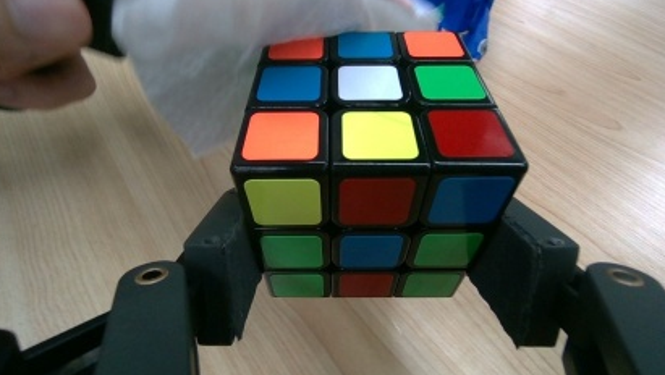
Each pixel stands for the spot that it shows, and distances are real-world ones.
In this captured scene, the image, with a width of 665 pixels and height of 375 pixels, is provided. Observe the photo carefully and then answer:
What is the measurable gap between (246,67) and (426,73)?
0.046 metres

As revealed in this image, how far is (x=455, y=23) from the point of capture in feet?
0.882

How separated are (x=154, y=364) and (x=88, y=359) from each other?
2.3cm

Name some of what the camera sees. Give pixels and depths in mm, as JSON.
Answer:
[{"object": "scrambled puzzle cube", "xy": [372, 165], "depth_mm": 66}]

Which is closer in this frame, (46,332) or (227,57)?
(227,57)

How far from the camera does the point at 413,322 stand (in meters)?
0.152

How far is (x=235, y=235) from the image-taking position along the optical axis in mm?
72

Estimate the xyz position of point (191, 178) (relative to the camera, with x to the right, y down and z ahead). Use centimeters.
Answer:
(-7.8, -0.5, 19.5)

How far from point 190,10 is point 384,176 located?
60 mm

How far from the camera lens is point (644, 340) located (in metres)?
0.048

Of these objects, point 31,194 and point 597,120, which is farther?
point 597,120

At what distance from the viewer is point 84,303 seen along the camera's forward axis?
0.154 metres

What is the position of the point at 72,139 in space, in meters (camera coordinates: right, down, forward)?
(-0.157, -0.029, 0.211)

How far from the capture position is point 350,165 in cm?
6.6

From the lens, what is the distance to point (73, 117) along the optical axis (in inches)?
8.77

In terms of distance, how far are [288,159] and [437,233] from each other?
38 millimetres

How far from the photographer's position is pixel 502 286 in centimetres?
7.7

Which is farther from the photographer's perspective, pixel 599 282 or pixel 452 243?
pixel 452 243
